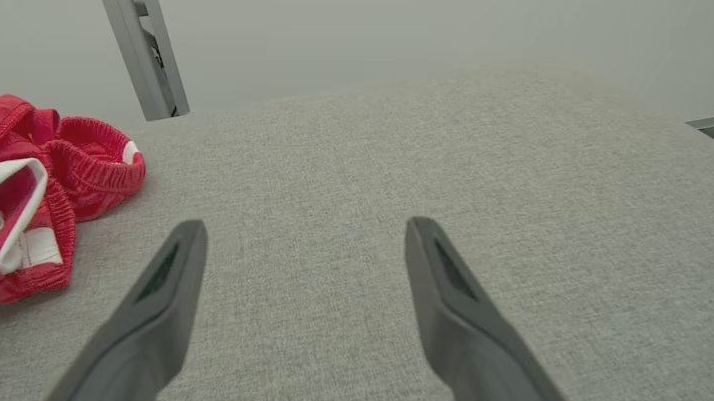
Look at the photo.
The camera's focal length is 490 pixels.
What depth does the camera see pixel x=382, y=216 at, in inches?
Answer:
about 10.4 inches
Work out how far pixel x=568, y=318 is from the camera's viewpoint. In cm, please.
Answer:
about 21.0 centimetres
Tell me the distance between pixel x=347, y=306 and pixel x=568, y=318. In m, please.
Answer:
about 0.087 metres
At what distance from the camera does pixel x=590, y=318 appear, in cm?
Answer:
about 20.9 centimetres
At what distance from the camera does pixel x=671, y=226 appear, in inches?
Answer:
about 10.0 inches
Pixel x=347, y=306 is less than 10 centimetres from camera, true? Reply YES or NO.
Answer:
NO
